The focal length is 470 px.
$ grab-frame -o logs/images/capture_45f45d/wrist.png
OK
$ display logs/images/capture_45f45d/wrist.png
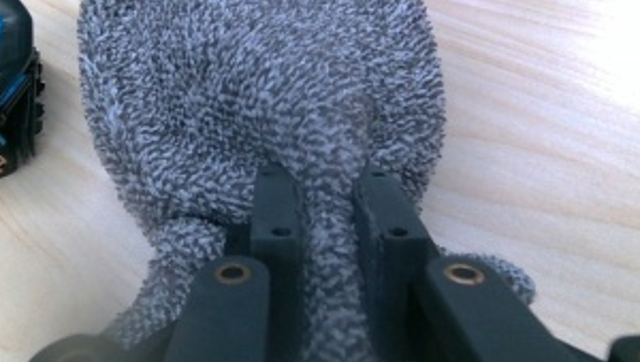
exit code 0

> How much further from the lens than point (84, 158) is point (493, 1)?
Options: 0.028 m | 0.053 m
0.028 m
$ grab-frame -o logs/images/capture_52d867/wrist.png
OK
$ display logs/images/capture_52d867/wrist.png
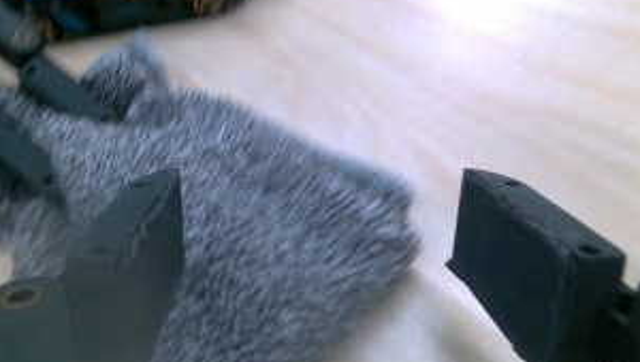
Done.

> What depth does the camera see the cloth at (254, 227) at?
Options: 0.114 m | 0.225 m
0.114 m
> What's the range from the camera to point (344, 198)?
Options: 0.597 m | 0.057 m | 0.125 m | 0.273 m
0.125 m
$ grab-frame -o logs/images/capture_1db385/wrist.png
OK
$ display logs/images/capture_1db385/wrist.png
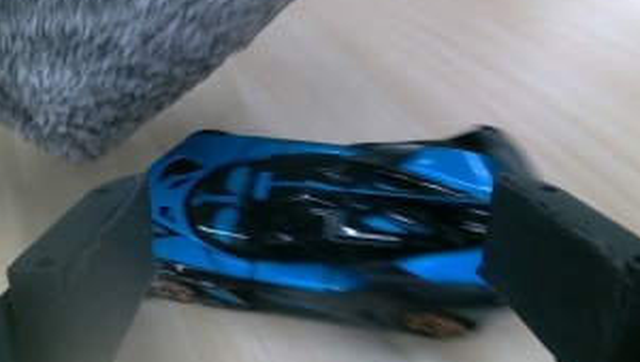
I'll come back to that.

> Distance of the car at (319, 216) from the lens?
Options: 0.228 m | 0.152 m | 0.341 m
0.152 m
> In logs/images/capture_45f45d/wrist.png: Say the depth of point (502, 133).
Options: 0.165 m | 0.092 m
0.165 m
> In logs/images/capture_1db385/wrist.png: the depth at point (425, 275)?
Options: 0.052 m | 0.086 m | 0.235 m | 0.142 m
0.142 m
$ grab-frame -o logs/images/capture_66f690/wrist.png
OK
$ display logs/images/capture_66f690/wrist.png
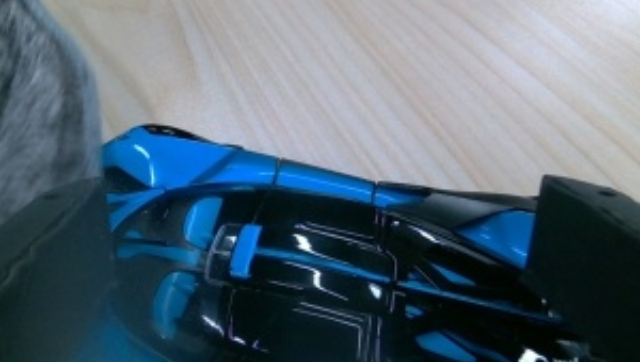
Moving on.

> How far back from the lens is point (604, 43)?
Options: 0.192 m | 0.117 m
0.192 m
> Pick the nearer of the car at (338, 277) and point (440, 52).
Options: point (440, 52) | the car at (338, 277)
the car at (338, 277)
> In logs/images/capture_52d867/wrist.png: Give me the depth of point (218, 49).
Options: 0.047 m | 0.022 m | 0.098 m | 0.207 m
0.207 m
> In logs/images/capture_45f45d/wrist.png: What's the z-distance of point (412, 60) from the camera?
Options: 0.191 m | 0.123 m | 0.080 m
0.123 m
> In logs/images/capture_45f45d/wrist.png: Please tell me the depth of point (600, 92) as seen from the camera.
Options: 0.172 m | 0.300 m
0.172 m
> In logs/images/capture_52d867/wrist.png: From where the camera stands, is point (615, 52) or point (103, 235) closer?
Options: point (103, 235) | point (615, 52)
point (103, 235)
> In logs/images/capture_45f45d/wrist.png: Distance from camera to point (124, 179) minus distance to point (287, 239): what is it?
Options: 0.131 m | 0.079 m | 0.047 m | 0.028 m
0.028 m
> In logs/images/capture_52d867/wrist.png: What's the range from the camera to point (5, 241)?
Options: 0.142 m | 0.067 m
0.142 m
